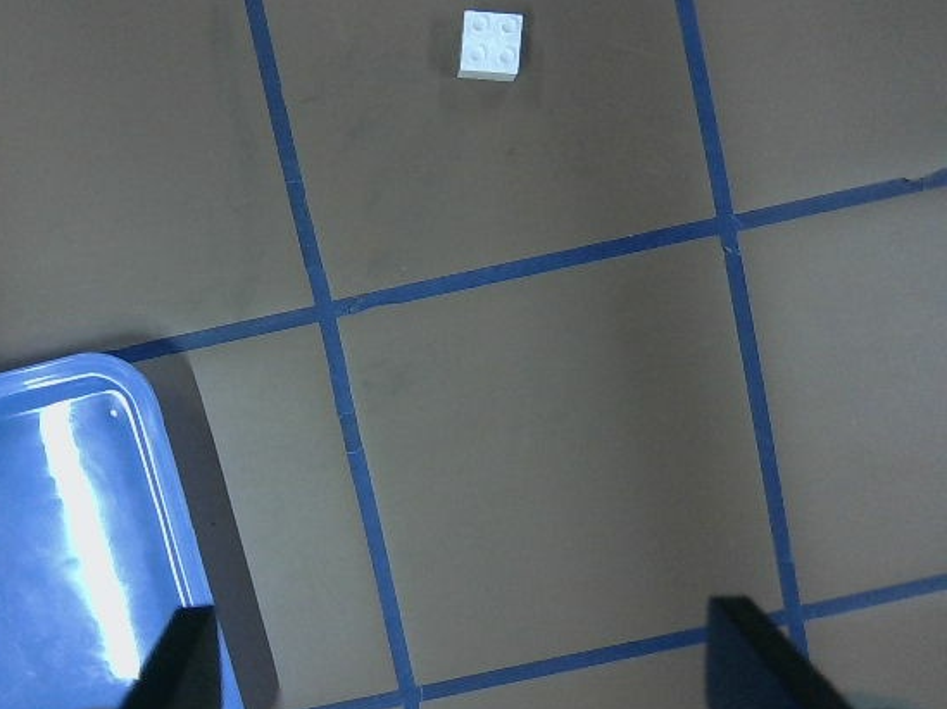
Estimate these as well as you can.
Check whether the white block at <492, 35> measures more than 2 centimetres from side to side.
yes

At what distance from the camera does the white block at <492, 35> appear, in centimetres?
roughly 43.3 centimetres

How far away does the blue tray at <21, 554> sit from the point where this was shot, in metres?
roughly 0.477 metres

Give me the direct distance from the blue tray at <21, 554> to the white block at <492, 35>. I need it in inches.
roughly 15.9 inches

